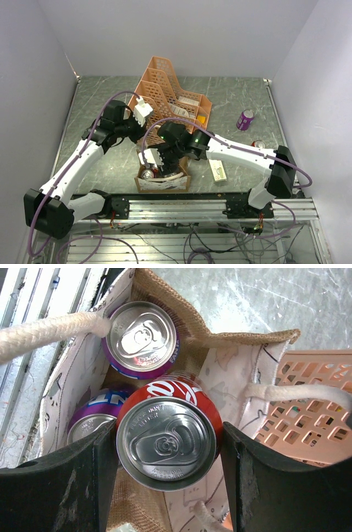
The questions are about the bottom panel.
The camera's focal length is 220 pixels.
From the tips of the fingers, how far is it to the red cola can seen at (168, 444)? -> 1.5 in
